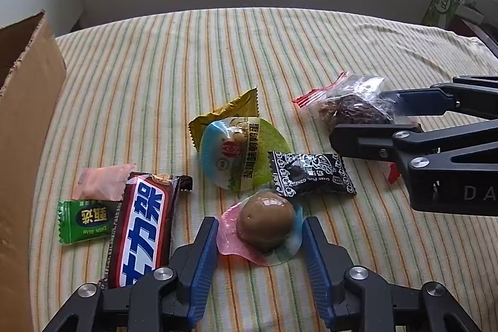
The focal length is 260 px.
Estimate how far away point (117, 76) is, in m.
0.179
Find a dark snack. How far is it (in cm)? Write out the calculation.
Position in the image: (297, 174)
Edges: (311, 154), (313, 192)
Apparent size = √((313 − 311)² + (192 − 154)²) = 38 px
Real size ≈ 2.1 cm
Distance from the camera = focal length × real size ÷ apparent size = 260 × 2.1 ÷ 38 = 14.4 cm
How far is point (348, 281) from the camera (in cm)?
7.4
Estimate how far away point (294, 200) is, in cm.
13.6
